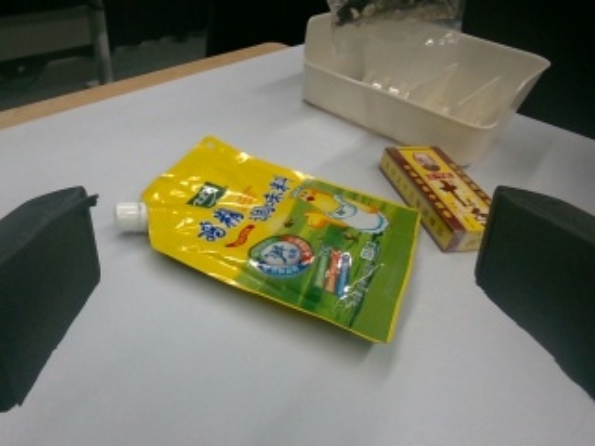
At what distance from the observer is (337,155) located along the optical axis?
415 mm

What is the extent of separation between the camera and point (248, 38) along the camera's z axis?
4.700 feet

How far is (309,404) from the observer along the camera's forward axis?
20.9 centimetres

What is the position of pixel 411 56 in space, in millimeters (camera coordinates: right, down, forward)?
(137, -202, 503)

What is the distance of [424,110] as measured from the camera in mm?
409

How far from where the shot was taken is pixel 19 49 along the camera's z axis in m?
1.41

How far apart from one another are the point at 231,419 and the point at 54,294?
0.493 feet

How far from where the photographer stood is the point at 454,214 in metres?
0.33

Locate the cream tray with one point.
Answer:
(424,78)

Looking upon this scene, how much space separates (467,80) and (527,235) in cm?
47.6

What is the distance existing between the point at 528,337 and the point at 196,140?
31.6cm

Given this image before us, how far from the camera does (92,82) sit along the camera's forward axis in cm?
182.4

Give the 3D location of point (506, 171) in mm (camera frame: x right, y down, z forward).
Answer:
(219, -54, 447)

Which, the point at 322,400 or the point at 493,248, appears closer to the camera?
the point at 493,248

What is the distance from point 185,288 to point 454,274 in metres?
0.20

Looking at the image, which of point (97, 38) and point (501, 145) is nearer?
point (501, 145)

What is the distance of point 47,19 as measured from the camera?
1439 millimetres

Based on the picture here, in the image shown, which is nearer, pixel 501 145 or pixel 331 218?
pixel 331 218

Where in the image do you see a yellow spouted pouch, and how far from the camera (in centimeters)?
(276,238), 27.8 centimeters
